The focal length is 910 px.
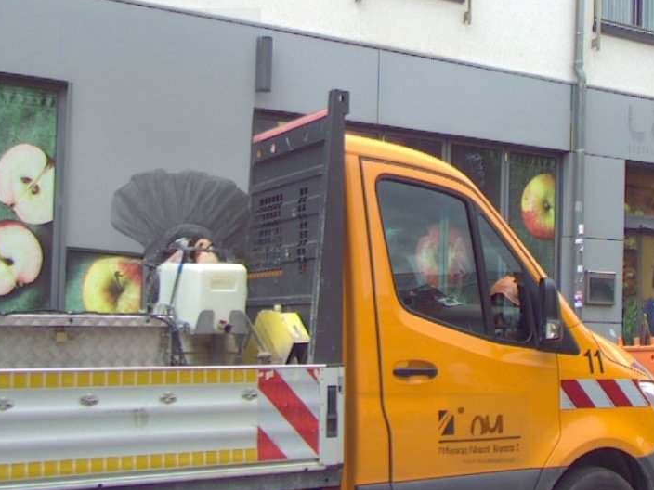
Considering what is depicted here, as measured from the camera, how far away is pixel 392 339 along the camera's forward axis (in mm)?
4053

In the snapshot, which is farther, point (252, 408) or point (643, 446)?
point (643, 446)

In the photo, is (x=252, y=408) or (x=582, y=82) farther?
(x=582, y=82)

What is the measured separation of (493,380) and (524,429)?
276 millimetres

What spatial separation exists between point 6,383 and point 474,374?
213cm

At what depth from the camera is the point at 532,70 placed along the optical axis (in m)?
10.8

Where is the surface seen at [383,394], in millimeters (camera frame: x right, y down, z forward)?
(233, 601, 3801)

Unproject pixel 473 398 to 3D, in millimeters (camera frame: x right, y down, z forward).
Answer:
(679, 687, 4228)

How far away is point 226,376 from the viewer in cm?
355

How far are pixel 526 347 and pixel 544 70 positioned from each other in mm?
7042

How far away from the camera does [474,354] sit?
4.26 meters

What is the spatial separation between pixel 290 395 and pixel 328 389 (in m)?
0.17

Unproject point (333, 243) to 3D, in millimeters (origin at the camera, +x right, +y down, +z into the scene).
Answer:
(30, -4, 3979)

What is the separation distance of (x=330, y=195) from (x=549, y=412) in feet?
5.02

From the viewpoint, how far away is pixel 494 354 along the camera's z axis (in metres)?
4.35

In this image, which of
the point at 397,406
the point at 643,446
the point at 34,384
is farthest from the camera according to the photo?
the point at 643,446

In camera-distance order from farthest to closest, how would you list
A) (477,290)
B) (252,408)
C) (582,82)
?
(582,82), (477,290), (252,408)

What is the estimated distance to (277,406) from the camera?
3677 mm

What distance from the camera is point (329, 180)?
3914 mm

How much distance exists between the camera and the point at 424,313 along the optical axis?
407 cm

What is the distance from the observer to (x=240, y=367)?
360cm

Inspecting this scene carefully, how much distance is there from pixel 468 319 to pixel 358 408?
2.46ft
